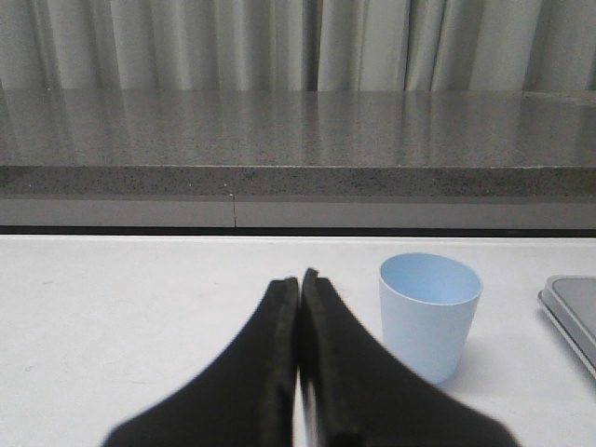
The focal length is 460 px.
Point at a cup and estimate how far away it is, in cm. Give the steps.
Position in the image: (428, 316)
Edges: (380, 301), (468, 329)
Size in pixels = √((468 − 380)² + (329 − 301)²) = 92 px
Physical size ≈ 6.6 cm
Depth = focal length × physical size ÷ size in pixels = 460 × 6.6 ÷ 92 = 33.0 cm
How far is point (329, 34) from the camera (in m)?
1.086
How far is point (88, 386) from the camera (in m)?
0.352
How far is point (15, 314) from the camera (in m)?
0.436
